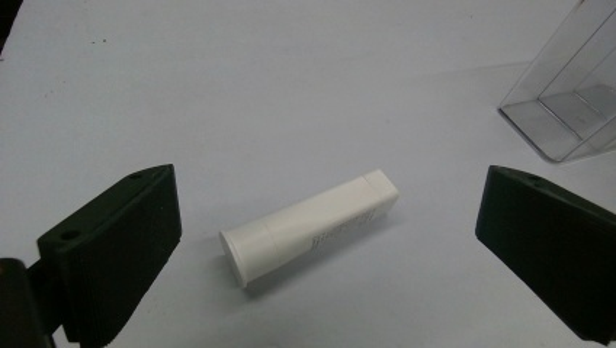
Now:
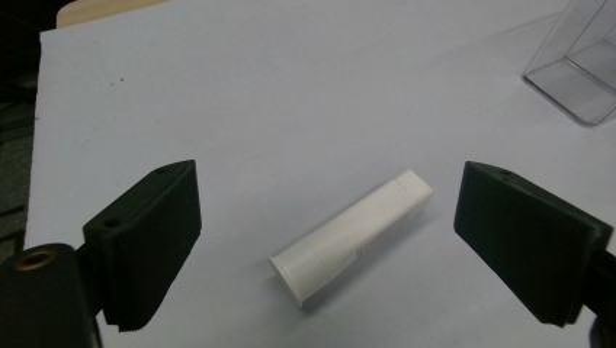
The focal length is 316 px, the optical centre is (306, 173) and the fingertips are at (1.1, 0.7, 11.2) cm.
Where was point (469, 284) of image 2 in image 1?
[423, 293]
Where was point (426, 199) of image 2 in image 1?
[391, 200]
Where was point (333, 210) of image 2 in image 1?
[298, 200]
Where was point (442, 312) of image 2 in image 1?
[391, 316]
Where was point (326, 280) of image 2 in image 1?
[276, 264]
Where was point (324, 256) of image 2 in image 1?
[278, 238]
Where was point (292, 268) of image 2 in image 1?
[243, 245]
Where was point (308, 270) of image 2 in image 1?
[260, 250]
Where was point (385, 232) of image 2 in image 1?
[345, 226]
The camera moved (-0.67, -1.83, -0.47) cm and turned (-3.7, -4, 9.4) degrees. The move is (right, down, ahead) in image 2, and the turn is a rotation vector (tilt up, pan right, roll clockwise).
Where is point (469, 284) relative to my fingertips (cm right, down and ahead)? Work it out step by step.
In image 1: (423, 293)
Lens distortion: small
Corrected for the turn = (423, 293) rotated by (3.7, 4, -9.4) degrees = (463, 251)
Shift in y = 251 - 284 = -33 px
Pixels from centre = 251 - 173 = 78 px
Depth = (focal length * move down - pixels from centre * move ahead) / shift = (316 * (-1.83) - 78 * (-0.47)) / (-33) = (-578.28 - (-36.66)) / (-33) = -541.62 / (-33) = 16.4 cm
Right of the camera ≈ 8.6 cm
Down from the camera ≈ 5.9 cm
Offset = (right, down, depth) - fingertips = (8.6, 5.9, 16.4) - (1.1, 0.7, 11.2) = (7.5, 5.2, 5.2) cm
If I closed now, would that point be between the fingertips? no
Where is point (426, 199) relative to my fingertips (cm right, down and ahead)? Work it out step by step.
In image 1: (391, 200)
Lens distortion: small
Corrected for the turn = (391, 200) rotated by (3.7, 4, -9.4) degrees = (417, 164)
Shift in y = 164 - 199 = -35 px
Pixels from centre = 164 - 173 = -9 px
Depth = (focal length * move down - pixels from centre * move ahead) / shift = (316 * (-1.83) - (-9) * (-0.47)) / (-35) = (-578.28 - 4.23) / (-35) = -582.51 / (-35) = 16.6 cm
Right of the camera = (x - centre x) * depth / focal length = (426 - 306) * 16.6 / 316 = 6.3 cm
Down from the camera = (y - centre y) * depth / focal length = (199 - 173) * 16.6 / 316 = 1.4 cm
Offset = (right, down, depth) - fingertips = (6.3, 1.4, 16.6) - (1.1, 0.7, 11.2) = (5.2, 0.7, 5.4) cm
If I closed now, would that point be between the fingertips? no
